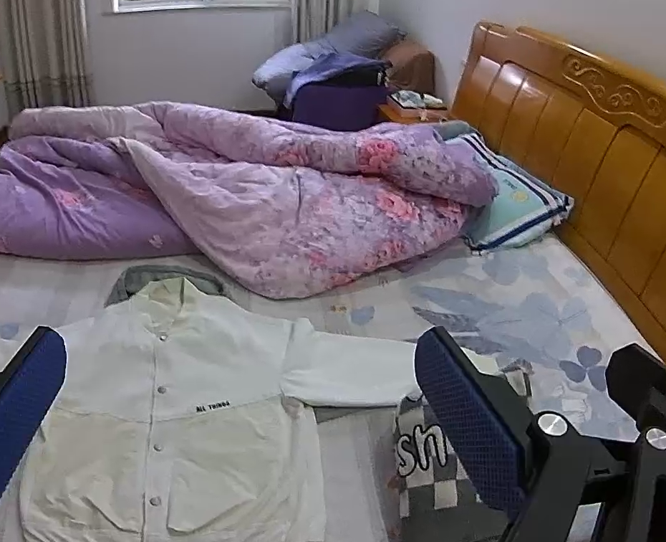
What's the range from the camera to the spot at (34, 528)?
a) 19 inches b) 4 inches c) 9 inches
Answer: a) 19 inches
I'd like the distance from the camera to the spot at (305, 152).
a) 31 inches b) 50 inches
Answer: b) 50 inches
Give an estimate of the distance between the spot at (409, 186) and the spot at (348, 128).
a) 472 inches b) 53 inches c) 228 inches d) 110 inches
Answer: b) 53 inches
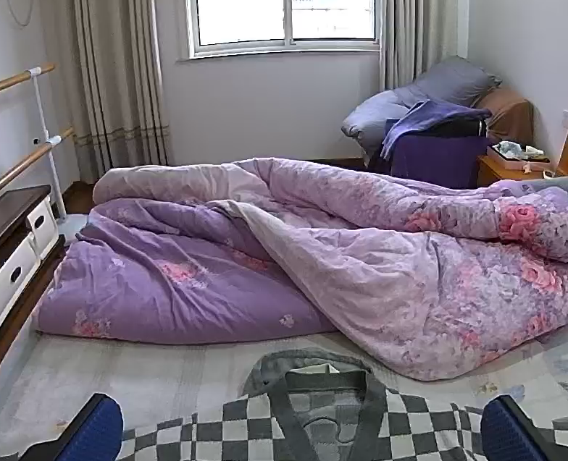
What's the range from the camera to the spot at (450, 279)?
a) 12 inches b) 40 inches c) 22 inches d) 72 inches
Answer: b) 40 inches
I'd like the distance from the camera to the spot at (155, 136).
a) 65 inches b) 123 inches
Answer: b) 123 inches
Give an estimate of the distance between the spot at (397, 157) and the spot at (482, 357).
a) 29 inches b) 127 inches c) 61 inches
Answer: c) 61 inches
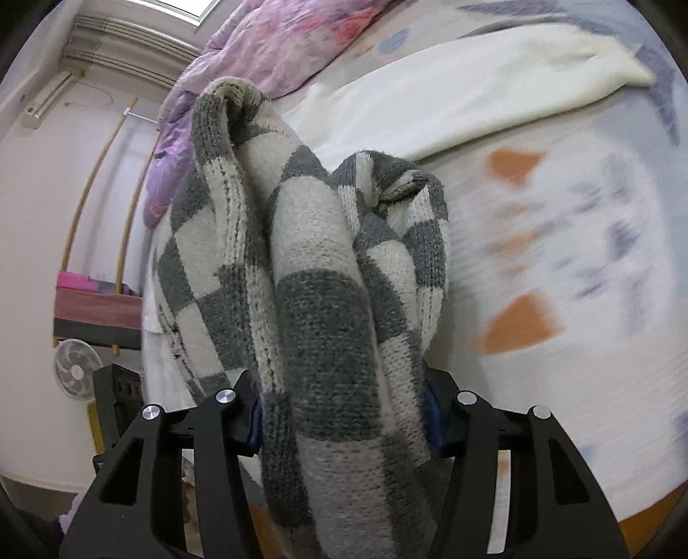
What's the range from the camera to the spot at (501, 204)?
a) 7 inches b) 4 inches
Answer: a) 7 inches
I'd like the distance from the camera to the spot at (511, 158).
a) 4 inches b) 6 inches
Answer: b) 6 inches
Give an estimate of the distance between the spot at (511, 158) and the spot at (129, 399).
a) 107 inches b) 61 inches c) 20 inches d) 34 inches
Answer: c) 20 inches
